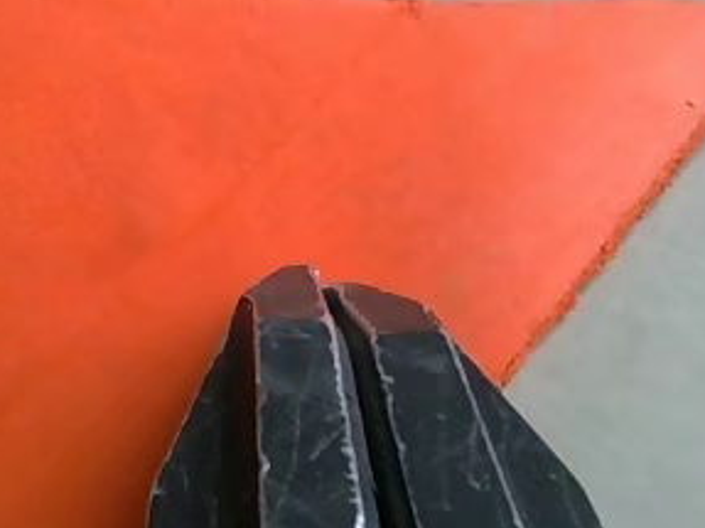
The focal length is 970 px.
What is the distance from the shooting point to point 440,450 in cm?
6.9

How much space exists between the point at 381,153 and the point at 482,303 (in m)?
0.022

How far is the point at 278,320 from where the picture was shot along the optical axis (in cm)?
8.3

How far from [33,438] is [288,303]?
0.032 metres

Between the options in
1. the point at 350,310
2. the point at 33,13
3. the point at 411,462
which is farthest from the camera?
the point at 33,13

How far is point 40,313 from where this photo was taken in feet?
0.341

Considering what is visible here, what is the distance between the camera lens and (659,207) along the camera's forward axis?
121 millimetres

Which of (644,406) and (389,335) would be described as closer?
(389,335)

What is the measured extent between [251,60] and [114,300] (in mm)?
35

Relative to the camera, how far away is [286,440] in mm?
68

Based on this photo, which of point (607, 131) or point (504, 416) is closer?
point (504, 416)

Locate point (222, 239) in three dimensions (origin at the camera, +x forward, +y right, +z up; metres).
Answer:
(0.110, -0.015, 0.003)

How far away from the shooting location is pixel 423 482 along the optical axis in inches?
2.59

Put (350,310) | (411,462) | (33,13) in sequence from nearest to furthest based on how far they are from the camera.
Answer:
(411,462) → (350,310) → (33,13)

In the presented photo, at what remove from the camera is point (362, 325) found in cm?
8.5

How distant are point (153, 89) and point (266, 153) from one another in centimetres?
1.6

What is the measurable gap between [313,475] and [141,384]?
0.138ft

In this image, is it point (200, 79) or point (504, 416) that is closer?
point (504, 416)

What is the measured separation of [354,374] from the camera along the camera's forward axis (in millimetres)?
79

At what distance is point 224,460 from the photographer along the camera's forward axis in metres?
0.070

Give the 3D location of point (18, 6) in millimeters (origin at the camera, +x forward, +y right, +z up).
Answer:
(112, -41, 32)

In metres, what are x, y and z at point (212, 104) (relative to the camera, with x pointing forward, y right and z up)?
(0.116, -0.017, 0.020)

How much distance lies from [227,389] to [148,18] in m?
0.056
